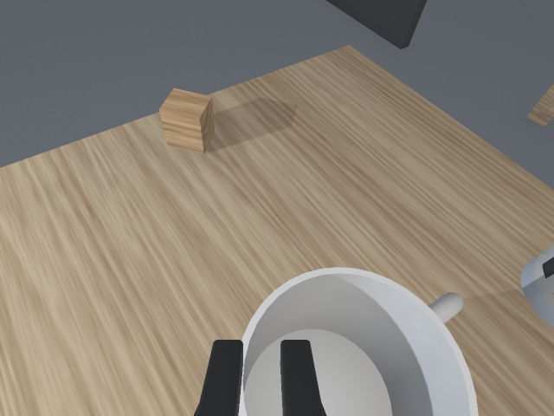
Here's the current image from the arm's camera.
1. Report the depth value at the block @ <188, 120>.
In this image, the depth of the block @ <188, 120> is roughly 10.9 inches.
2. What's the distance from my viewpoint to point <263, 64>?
The picture puts point <263, 64> at a depth of 59.6 inches.
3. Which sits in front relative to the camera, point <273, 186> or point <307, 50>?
Checking point <273, 186> against point <307, 50>, the one with less depth is point <273, 186>.
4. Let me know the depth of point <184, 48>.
Seen from the camera, point <184, 48> lies at a depth of 60.6 inches.
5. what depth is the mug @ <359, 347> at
Measured from the camera, the mug @ <359, 347> is 8.5 inches away.
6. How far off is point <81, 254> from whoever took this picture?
The distance from the camera to point <81, 254> is 9.5 inches.
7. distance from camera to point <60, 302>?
The camera's distance to point <60, 302> comes out to 8.7 inches.
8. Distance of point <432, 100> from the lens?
Relative to the camera, point <432, 100> sits at a depth of 57.5 inches.
